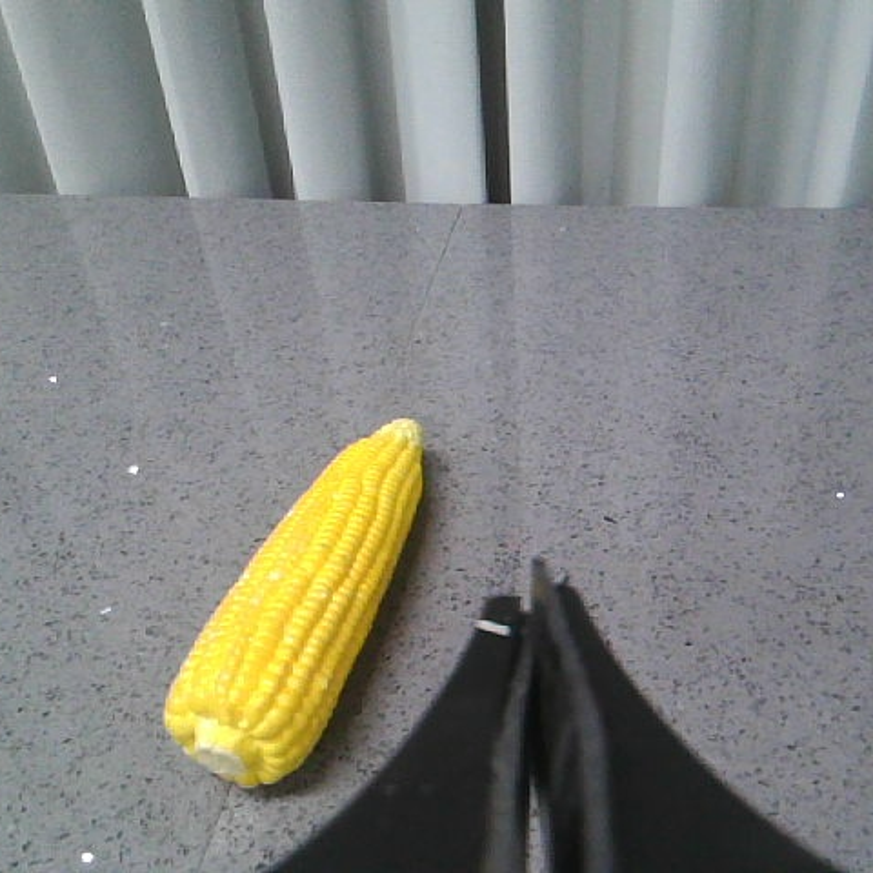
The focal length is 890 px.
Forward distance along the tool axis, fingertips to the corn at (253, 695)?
Approx. 5.2 in.
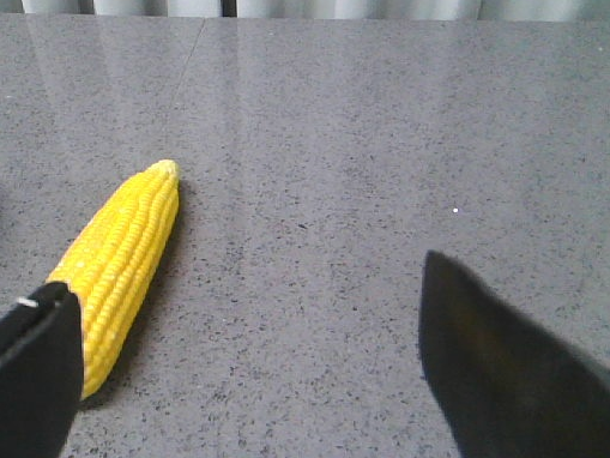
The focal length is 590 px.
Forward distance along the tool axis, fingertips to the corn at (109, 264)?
Approx. 6.9 in.
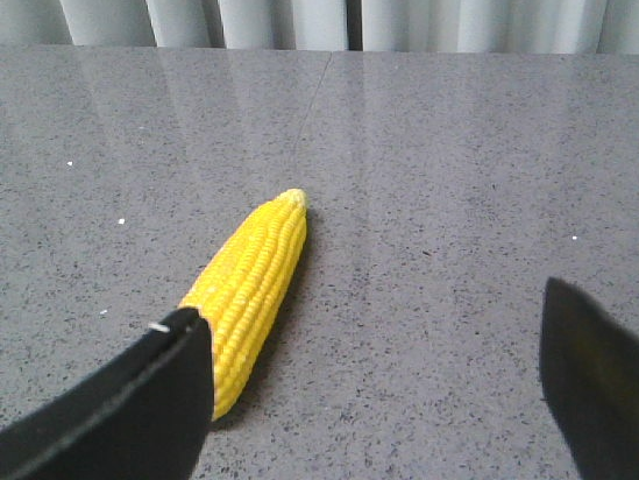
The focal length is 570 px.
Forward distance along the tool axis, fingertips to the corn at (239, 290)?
Approx. 6.9 in.
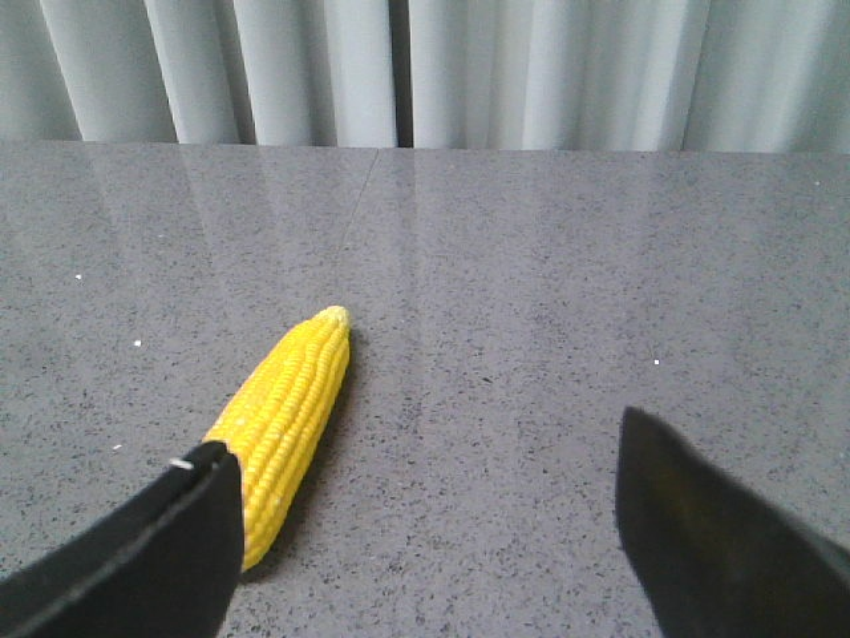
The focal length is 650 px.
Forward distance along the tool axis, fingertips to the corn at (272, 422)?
Approx. 6.9 in.
